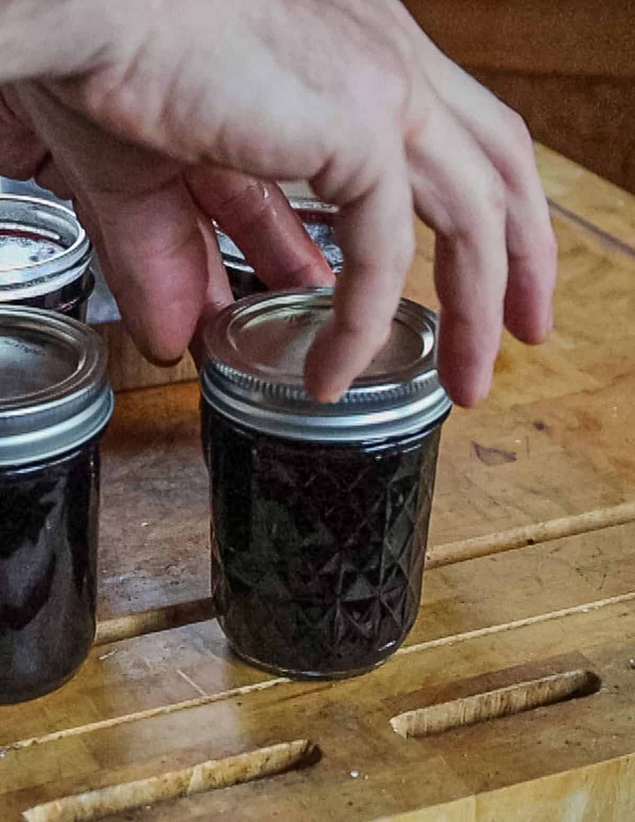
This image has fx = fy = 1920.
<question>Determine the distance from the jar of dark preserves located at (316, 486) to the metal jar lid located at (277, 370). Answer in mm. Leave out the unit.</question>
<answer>36</answer>
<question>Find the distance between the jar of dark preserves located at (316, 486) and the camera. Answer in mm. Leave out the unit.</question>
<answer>555</answer>
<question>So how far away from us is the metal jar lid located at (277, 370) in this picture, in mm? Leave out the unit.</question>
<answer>561</answer>
